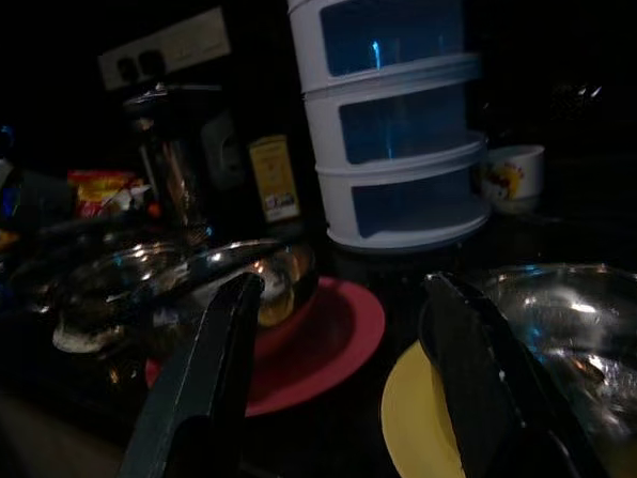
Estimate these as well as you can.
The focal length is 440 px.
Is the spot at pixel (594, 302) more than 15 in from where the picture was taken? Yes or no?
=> no
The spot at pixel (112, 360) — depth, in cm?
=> 43.0 cm
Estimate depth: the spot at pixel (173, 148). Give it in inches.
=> 26.3 in
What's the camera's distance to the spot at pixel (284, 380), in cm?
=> 32.9 cm
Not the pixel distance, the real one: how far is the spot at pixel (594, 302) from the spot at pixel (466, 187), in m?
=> 0.397 m
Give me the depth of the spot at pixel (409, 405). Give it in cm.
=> 27.8 cm
